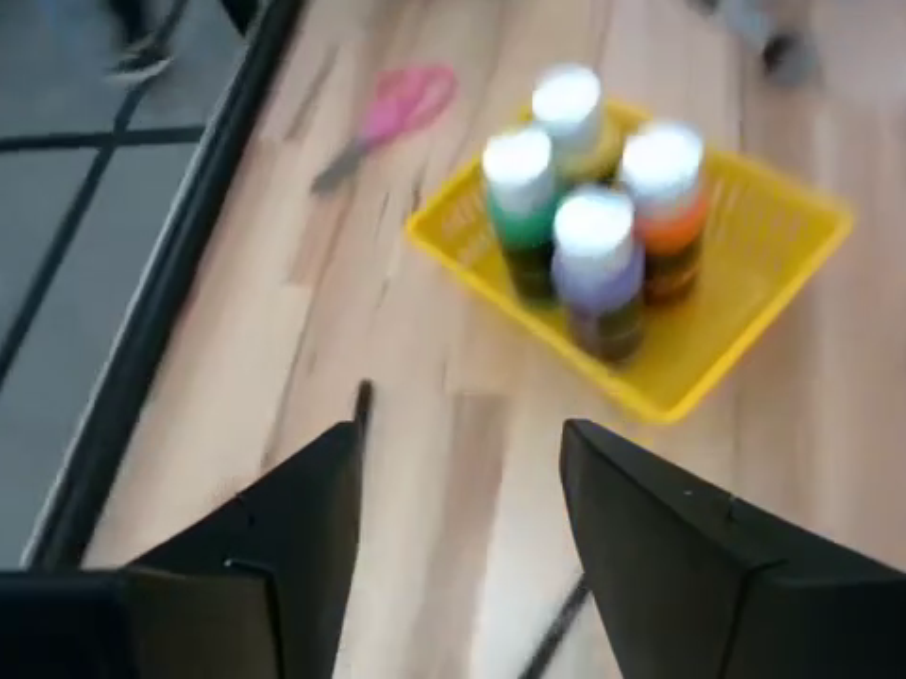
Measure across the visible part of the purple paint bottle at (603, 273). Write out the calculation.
Real span: about 3.3 cm
Edges: (552, 273), (642, 273)
Span in pixels = 642 - 552 = 90 px
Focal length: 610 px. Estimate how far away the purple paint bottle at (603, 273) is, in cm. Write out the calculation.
Distance from the camera = focal length * real span / span in pixels = 610 * 3.3 / 90 = 22.4 cm
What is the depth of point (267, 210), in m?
0.413
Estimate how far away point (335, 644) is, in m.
0.087
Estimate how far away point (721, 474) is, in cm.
25.8
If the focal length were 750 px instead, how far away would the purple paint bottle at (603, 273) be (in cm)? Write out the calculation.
Distance from the camera = focal length * real span / span in pixels = 750 * 3.3 / 90 = 27.5 cm
